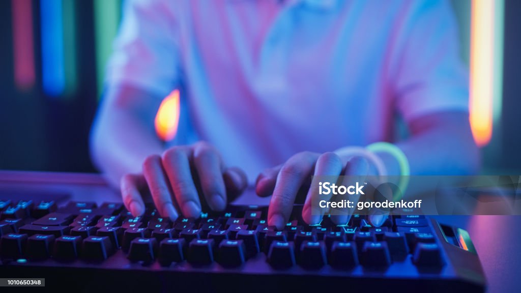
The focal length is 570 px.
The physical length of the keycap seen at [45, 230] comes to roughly 36 mm.
